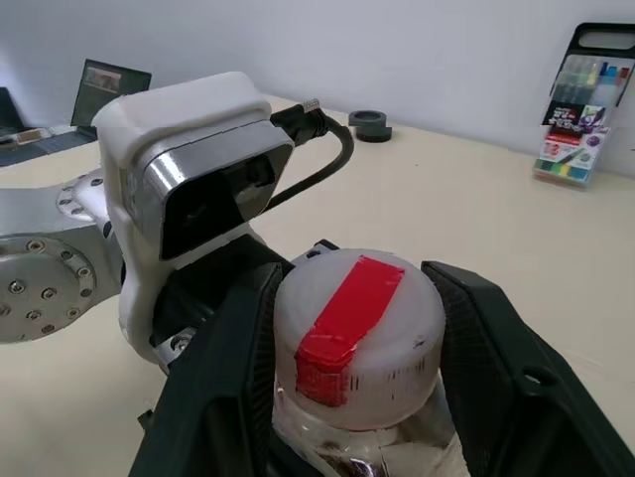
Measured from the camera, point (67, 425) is 23.9 centimetres away.
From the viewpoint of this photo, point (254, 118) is 11.8 centimetres away.
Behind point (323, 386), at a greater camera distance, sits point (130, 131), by 2.1 centimetres.
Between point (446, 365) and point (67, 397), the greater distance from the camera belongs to point (67, 397).
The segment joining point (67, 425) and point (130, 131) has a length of 22.5 centimetres.
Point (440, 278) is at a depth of 9.4 centimetres.
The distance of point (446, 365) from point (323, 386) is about 2.8 centimetres.
